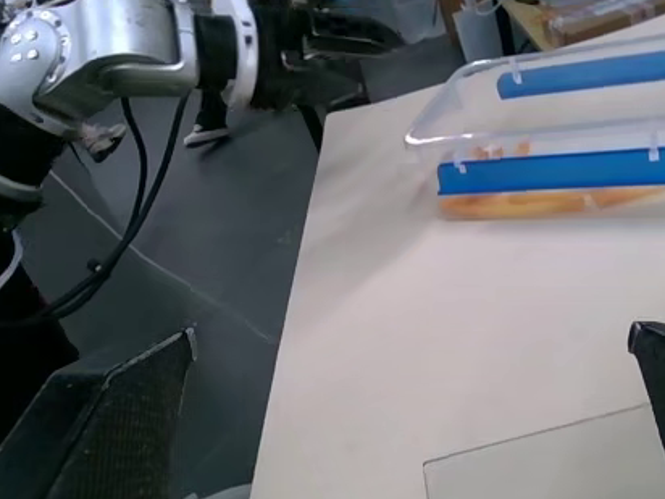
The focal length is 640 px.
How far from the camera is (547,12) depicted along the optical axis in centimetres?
103.9

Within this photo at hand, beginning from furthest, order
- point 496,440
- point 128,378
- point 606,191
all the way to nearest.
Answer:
point 606,191
point 496,440
point 128,378

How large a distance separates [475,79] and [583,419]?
12.14 inches

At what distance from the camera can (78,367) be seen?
7.9 cm

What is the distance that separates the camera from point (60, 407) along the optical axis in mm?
71

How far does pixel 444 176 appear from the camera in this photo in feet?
1.310

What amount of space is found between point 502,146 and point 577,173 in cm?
4.6

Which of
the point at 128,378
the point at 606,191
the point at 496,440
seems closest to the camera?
the point at 128,378

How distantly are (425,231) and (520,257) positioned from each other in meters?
0.078

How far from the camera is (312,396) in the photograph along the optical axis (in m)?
0.330

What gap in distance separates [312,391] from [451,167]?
0.162 m

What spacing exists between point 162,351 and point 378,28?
0.414 m

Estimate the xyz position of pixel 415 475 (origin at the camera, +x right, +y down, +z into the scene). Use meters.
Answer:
(0.035, 0.096, 0.265)

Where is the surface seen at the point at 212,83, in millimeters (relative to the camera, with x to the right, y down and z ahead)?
(-74, -103, 412)

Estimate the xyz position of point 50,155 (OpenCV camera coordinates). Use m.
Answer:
(-0.177, -0.059, 0.423)

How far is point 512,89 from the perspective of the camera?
485 millimetres

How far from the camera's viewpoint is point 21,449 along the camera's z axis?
0.066 meters

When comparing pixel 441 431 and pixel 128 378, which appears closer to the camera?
pixel 128 378

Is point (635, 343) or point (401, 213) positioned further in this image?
point (401, 213)

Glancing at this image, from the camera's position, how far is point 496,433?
0.267 metres

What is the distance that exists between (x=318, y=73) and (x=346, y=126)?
19.0 centimetres

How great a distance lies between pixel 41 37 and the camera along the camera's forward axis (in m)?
0.388

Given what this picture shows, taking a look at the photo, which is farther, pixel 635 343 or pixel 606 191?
pixel 606 191
